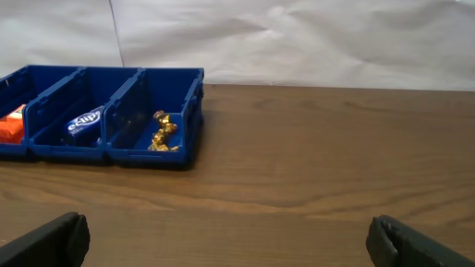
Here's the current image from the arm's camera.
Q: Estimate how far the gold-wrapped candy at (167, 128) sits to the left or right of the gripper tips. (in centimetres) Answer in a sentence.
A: The sideways correction needed to align the end effector with the gold-wrapped candy at (167, 128) is 10.0 centimetres left.
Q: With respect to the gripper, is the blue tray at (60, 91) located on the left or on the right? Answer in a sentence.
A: To grasp the blue tray at (60, 91), the jaws have to slide left.
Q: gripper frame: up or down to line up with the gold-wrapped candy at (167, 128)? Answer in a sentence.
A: In the gripper frame, the vertical direction toward the gold-wrapped candy at (167, 128) is down.
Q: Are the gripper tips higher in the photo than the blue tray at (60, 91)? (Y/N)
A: N.
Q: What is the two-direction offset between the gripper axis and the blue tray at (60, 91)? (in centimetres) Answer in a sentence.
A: To center the blue tray at (60, 91) on the tool axis, the gripper moves 24.3 centimetres left and 8.6 centimetres down.
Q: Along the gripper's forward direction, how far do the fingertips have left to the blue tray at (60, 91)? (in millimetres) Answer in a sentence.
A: To be level with the blue tray at (60, 91), the gripper must still advance 313 millimetres.
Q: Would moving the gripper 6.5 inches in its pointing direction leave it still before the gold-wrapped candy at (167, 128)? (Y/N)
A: Y.
